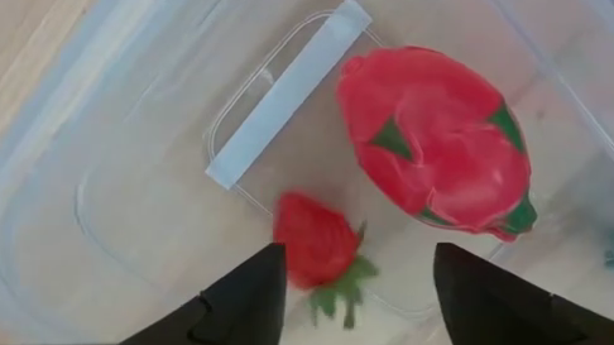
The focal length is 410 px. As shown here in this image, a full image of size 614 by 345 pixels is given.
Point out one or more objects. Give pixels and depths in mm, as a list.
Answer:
- small strawberry [315,243]: 151 mm

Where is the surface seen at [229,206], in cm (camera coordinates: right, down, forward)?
(-3.0, 1.4, 16.3)

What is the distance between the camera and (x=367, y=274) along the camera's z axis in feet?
0.571

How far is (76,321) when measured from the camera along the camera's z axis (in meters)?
0.176

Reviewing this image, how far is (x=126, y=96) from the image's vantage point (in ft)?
0.490

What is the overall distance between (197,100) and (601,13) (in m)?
0.150

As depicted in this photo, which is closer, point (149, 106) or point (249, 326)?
point (249, 326)

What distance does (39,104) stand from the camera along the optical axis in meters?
0.149

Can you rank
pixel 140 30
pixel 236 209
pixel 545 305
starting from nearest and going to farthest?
pixel 545 305, pixel 140 30, pixel 236 209

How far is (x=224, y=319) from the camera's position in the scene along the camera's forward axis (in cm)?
6.5

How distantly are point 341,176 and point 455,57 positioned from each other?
2.39 inches

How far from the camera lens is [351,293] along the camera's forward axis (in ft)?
0.580

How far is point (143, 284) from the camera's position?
0.563 feet

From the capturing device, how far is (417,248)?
0.171 meters

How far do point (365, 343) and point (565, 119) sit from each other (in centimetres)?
12.8

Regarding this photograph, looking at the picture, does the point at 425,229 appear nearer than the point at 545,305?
No

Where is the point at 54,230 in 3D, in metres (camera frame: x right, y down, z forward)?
(-0.099, 0.023, 0.163)

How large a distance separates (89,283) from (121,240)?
2.5 centimetres
